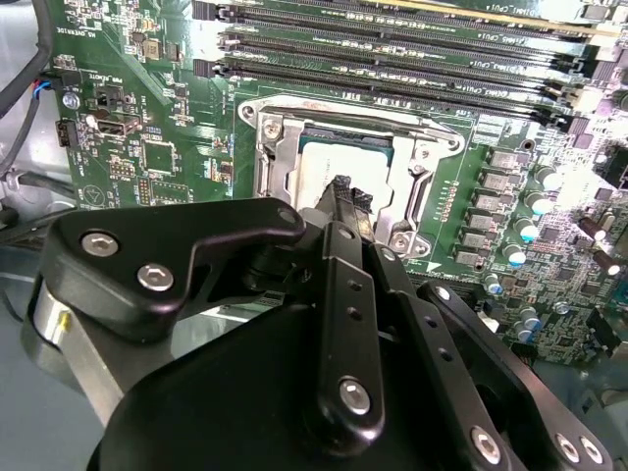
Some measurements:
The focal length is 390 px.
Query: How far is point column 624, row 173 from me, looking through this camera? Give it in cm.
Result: 16.2
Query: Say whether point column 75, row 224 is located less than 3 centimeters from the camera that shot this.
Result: no
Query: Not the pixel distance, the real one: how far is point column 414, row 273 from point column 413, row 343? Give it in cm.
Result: 12.9
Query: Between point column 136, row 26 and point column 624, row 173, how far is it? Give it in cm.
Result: 21.7
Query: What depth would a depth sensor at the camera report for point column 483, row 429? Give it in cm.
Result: 6.7
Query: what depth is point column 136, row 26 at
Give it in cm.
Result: 16.7
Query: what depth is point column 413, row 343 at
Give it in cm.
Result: 8.5
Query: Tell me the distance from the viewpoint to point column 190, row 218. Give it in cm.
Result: 9.1
